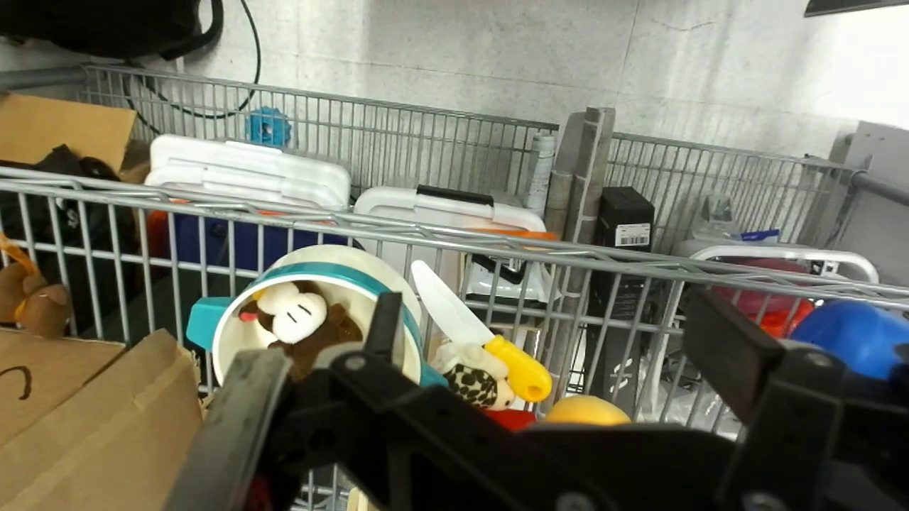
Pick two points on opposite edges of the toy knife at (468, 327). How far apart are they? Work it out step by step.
Real size: about 12.4 cm
Edges: (413, 279), (546, 396)
Apparent size = sqrt((546 - 413)^2 + (396 - 279)^2) = 177 px
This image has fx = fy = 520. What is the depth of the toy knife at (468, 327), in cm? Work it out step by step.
Depth = focal length * real size / apparent size = 520 * 12.4 / 177 = 36.4 cm
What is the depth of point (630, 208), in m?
0.828
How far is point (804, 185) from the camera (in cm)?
97.4
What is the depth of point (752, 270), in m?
0.358
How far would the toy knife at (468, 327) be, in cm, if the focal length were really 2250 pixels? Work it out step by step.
Depth = focal length * real size / apparent size = 2250 * 12.4 / 177 = 157.6 cm
